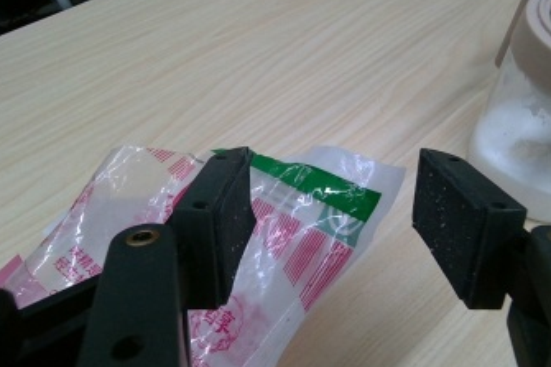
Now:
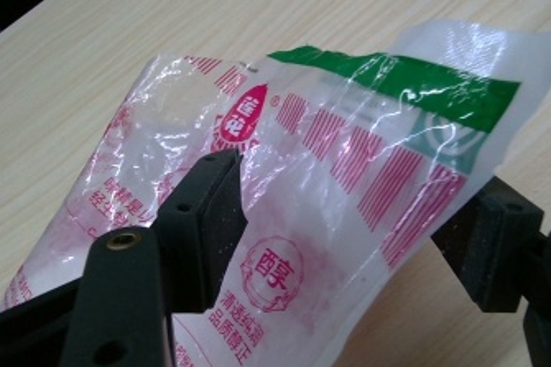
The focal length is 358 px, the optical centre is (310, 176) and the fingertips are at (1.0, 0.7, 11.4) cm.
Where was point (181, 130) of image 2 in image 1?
[139, 207]
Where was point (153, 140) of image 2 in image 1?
[114, 214]
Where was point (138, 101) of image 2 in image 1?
[104, 181]
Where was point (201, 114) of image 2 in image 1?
[156, 194]
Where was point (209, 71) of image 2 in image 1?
[165, 160]
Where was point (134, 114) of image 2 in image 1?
[98, 192]
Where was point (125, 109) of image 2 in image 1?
[92, 187]
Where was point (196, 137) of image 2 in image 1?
[151, 213]
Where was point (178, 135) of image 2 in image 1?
[136, 211]
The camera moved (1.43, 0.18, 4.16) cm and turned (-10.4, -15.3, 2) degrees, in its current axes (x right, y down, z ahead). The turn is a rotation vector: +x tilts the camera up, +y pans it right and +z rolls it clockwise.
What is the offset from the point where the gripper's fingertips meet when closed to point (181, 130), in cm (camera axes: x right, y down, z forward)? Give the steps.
Same point in image 1: (139, 207)
Lens distortion: small
Without the rotation = (139, 207) rotated by (10.4, 15.3, -2) degrees = (246, 145)
Parallax in x = 246 - 181 = 65 px
Pixels from centre = 246 - 310 = -64 px
Depth = (focal length * move right - pixels from centre * move ahead) / parallax = (358 * 1.43 - (-64) * 4.16) / 65 = (511.94 - (-266.24)) / 65 = 778.18 / 65 = 12.0 cm
Right of the camera = (x - centre x) * depth / focal length = (181 - 310) * 12.0 / 358 = -4.3 cm
Down from the camera = (y - centre y) * depth / focal length = (130 - 176) * 12.0 / 358 = -1.5 cm
Offset = (right, down, depth) - fingertips = (-4.3, -1.5, 12.0) - (1.0, 0.7, 11.4) = (-5.3, -2.2, 0.6) cm
If I closed now, would that point be between the fingertips? no
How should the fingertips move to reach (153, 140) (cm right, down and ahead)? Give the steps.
Same point in image 1: (114, 214)
Lens distortion: small
Without the rotation = (114, 214) rotated by (10.4, 15.3, -2) degrees = (226, 153)
Parallax in x = 226 - 153 = 73 px
Pixels from centre = 226 - 310 = -84 px
Depth = (focal length * move right - pixels from centre * move ahead) / parallax = (358 * 1.43 - (-84) * 4.16) / 73 = (511.94 - (-349.44)) / 73 = 861.38 / 73 = 11.8 cm
Right of the camera = (x - centre x) * depth / focal length = (153 - 310) * 11.8 / 358 = -5.2 cm
Down from the camera = (y - centre y) * depth / focal length = (140 - 176) * 11.8 / 358 = -1.2 cm
Offset = (right, down, depth) - fingertips = (-5.2, -1.2, 11.8) - (1.0, 0.7, 11.4) = (-6.2, -1.9, 0.4) cm
If I closed now, would that point be between the fingertips? no
